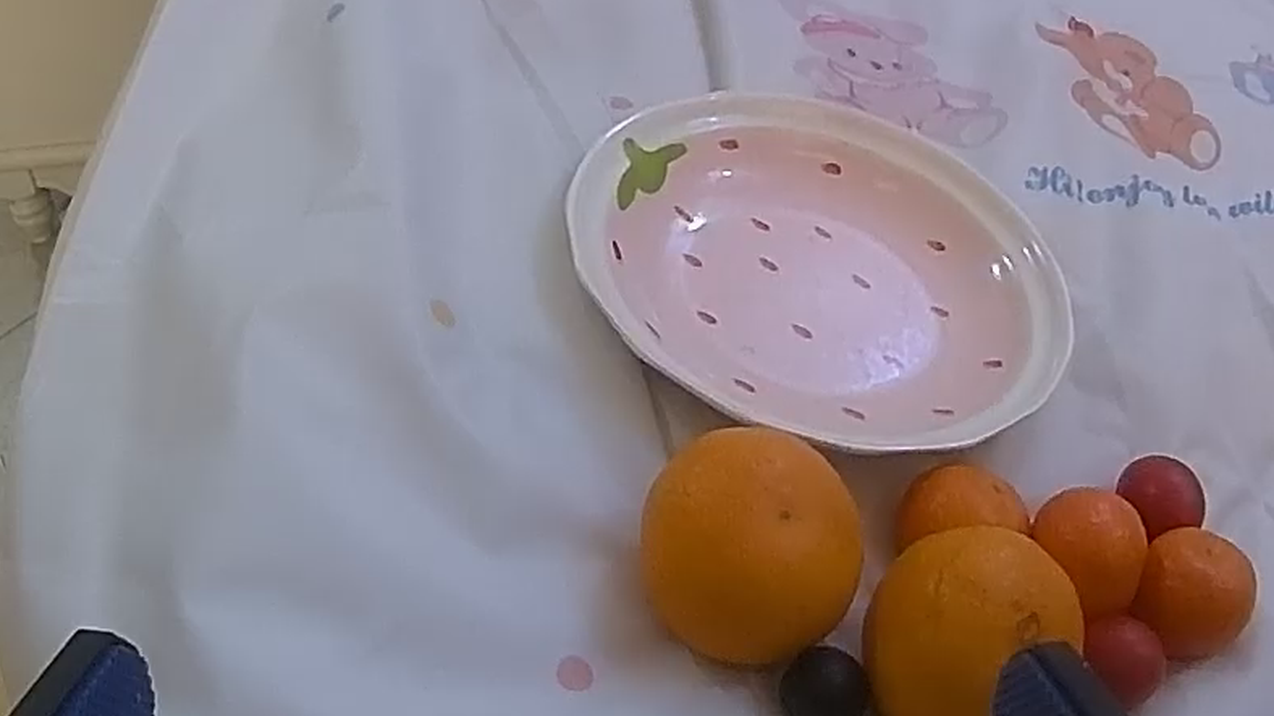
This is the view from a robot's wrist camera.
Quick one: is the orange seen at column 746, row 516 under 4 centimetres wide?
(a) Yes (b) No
(b) No
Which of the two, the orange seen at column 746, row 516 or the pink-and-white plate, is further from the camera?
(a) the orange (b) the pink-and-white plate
(b) the pink-and-white plate
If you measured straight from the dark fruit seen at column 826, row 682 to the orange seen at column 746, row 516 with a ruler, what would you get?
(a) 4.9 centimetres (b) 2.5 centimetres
(a) 4.9 centimetres
